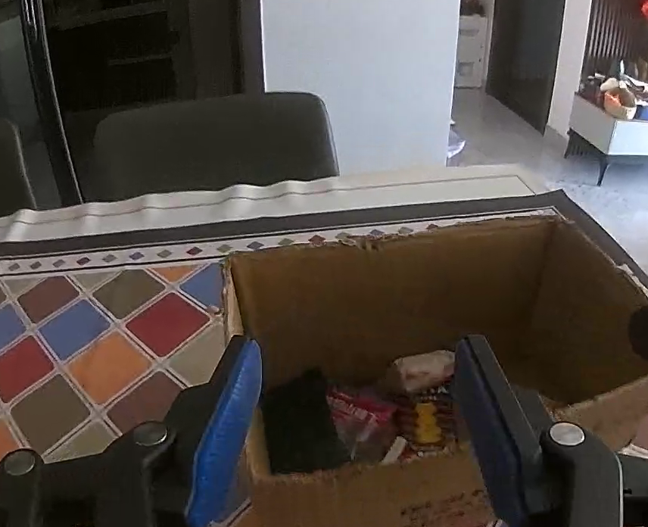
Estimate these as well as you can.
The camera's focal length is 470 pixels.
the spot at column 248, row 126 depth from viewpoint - 0.66 m
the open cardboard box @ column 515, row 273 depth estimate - 0.32 m
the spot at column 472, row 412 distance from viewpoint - 0.10 m
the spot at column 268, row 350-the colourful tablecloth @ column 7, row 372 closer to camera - the spot at column 268, row 350
